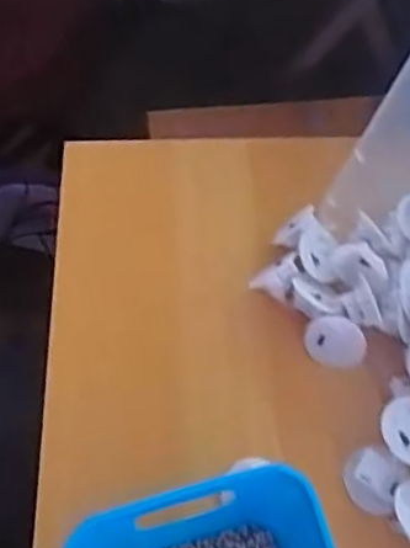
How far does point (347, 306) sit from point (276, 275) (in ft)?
0.141

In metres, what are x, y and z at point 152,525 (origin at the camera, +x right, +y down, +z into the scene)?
(-0.023, 0.106, 0.325)

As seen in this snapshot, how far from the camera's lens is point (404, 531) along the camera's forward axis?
0.357 m

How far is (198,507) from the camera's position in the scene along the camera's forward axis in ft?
1.066

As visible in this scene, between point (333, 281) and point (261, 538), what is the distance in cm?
14.1

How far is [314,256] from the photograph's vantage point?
16.32 inches

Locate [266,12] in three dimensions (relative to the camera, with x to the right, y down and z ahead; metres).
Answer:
(0.084, -0.354, 0.918)

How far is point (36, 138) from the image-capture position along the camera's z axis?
1.034 m

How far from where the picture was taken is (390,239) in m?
0.415

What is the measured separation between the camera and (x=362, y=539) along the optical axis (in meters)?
0.384

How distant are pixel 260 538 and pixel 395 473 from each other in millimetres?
74

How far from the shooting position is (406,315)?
38.9 centimetres

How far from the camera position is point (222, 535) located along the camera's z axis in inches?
13.93

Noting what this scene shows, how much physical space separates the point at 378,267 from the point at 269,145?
124mm

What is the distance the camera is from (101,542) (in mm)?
311

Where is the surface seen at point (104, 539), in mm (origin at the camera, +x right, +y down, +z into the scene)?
(-41, 107, 312)
